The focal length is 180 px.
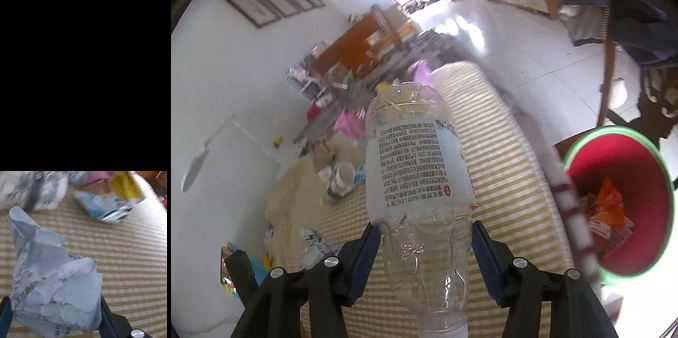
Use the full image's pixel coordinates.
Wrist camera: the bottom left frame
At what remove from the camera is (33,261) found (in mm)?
105

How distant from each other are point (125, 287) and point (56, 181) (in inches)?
5.99

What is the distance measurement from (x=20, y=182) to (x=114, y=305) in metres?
0.181

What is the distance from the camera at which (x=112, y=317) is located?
3.78 inches

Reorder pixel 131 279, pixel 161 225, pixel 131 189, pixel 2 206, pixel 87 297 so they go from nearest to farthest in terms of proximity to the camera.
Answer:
pixel 87 297 < pixel 2 206 < pixel 131 279 < pixel 131 189 < pixel 161 225

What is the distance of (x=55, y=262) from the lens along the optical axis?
105 mm

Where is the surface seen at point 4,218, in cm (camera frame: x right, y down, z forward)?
(-9.2, -4.4, 19.3)

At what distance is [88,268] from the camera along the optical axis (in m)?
0.109

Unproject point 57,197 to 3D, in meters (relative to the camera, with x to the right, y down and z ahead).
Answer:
(-0.029, -0.067, 0.201)

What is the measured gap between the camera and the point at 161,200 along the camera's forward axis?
83.40 inches

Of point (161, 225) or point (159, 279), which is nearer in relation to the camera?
point (159, 279)

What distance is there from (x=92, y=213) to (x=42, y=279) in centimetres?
14.9

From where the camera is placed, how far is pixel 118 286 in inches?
8.15

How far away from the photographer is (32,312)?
0.092m

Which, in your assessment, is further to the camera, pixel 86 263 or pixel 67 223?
pixel 67 223

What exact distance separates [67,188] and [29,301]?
22.6cm

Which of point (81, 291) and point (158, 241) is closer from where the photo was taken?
point (81, 291)

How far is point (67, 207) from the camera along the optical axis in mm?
248

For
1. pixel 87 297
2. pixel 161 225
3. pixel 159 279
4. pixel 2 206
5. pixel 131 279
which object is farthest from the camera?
pixel 161 225

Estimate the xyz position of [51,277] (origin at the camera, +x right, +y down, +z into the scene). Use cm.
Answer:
(-1.8, 1.3, 9.8)

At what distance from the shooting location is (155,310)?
8.30 inches

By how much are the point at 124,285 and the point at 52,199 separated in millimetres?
134

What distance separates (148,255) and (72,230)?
0.125 metres
